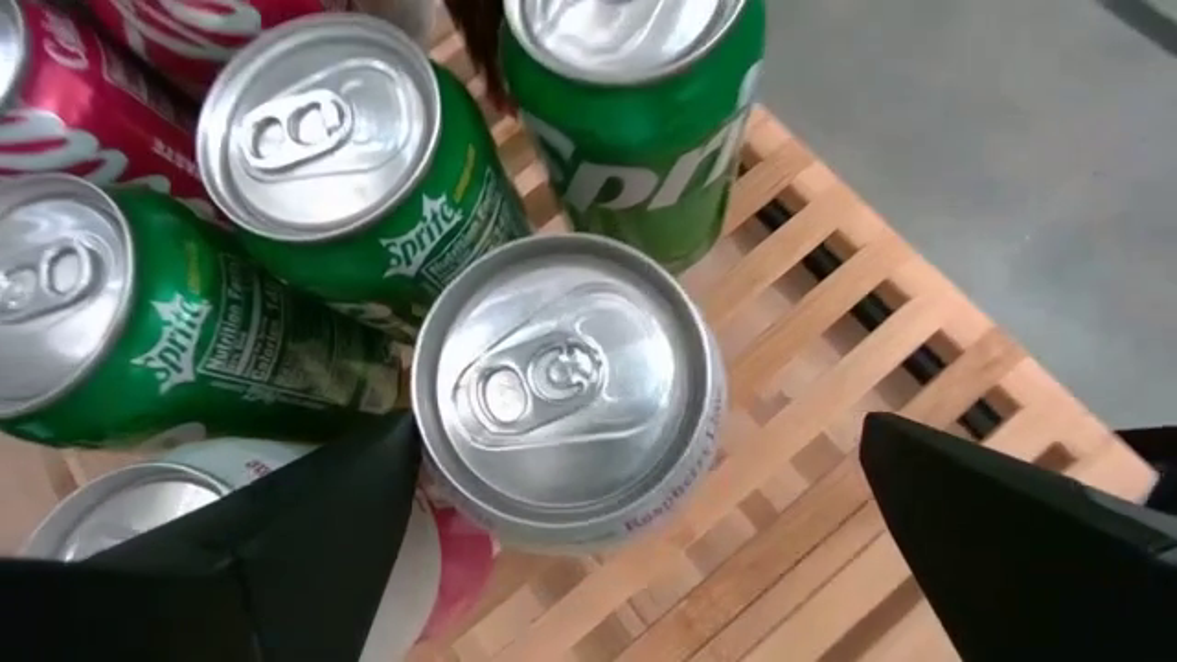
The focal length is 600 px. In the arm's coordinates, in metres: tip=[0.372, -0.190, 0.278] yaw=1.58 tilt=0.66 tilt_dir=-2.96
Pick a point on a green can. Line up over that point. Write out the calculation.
Green can: at (631, 74)
Going straight down, the gripper lands at: (658, 431)
Offset right in the picture ≈ -0.003 m
Offset up in the picture ≈ 0.073 m
Picture right, in the arm's axes = (cos(yaw), sin(yaw)) = (cos(1.58), sin(1.58)) = (-0.009, 1.000)
Picture up, in the arm's axes = (-sin(yaw), cos(yaw)) = (-1.000, -0.009)
Move = offset right × picture right + offset up × picture up = -0.003 × (-0.009, 1.000) + 0.073 × (-1.000, -0.009) = (-0.073, -0.004) m
Goal = tip + move = (0.372, -0.190) + (-0.073, -0.004) = (0.299, -0.194) m
Length of the move = √((-0.073)² + (-0.004)²) = 0.073 m
Already lined up (within 0.02 m)? 0.073 ≥ 0.02, so no
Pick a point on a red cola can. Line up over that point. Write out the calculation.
Red cola can: at (96, 127)
Going straight down, the gripper lands at: (658, 431)
Offset right in the picture ≈ -0.145 m
Offset up in the picture ≈ 0.080 m
Picture right, in the arm's axes = (cos(yaw), sin(yaw)) = (cos(1.58), sin(1.58)) = (-0.009, 1.000)
Picture up, in the arm's axes = (-sin(yaw), cos(yaw)) = (-1.000, -0.009)
Move = offset right × picture right + offset up × picture up = -0.145 × (-0.009, 1.000) + 0.080 × (-1.000, -0.009) = (-0.079, -0.146) m
Goal = tip + move = (0.372, -0.190) + (-0.079, -0.146) = (0.293, -0.336) m
Length of the move = √((-0.079)² + (-0.146)²) = 0.166 m
Already lined up (within 0.02 m)? 0.166 ≥ 0.02, so no
